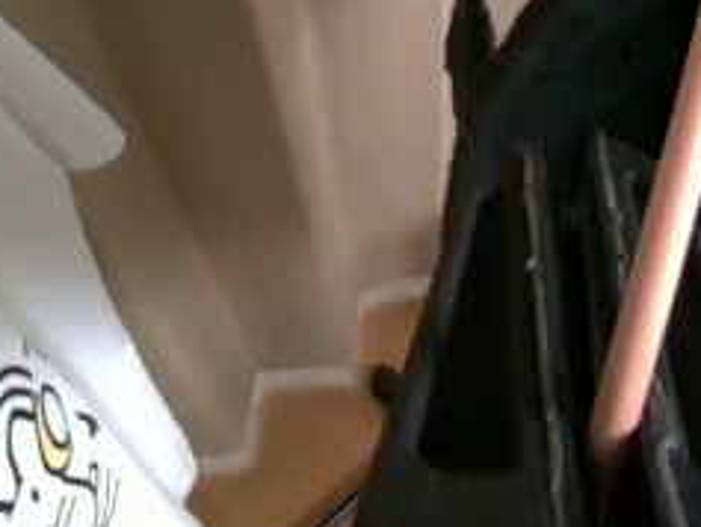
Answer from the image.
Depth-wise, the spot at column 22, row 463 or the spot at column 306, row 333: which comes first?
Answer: spot at column 22, row 463
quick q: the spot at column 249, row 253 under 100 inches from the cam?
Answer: yes
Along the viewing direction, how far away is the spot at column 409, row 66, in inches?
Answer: 42.0
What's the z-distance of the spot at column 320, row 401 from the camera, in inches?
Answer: 55.9
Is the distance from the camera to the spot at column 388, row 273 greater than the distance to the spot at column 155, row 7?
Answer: yes
